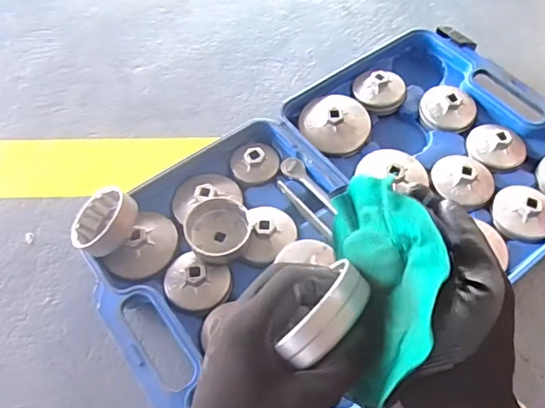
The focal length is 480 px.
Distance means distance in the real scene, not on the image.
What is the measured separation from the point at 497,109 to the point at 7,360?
714 millimetres

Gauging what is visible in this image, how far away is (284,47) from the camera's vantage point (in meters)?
0.83

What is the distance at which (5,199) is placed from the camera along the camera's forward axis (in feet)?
2.19

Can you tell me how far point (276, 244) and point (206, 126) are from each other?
0.25 metres

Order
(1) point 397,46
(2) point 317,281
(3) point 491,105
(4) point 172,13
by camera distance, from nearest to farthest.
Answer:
(2) point 317,281
(3) point 491,105
(1) point 397,46
(4) point 172,13

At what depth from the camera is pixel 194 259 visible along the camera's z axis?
1.895 ft

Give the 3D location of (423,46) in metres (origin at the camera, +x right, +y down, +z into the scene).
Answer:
(0.237, -0.249, 0.759)

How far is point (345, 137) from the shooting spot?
26.45 inches

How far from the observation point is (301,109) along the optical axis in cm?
70.4

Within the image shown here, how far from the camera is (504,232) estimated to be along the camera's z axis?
0.60 meters

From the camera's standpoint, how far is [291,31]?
2.793 feet

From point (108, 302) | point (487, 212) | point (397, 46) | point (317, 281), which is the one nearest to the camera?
point (317, 281)

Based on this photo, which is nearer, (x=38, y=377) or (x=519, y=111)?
(x=38, y=377)

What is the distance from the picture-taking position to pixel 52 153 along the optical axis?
69.2 centimetres

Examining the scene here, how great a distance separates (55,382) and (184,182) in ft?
0.92

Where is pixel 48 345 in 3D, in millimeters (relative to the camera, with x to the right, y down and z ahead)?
(-262, 165, 561)

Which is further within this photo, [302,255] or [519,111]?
[519,111]

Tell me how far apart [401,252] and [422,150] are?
0.41m

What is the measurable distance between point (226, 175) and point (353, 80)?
249 mm

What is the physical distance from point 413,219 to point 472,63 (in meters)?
0.54

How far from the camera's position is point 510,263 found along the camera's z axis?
0.58m

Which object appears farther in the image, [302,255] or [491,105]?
[491,105]

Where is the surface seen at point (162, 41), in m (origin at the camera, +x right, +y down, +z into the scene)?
(-0.190, -0.280, 0.830)
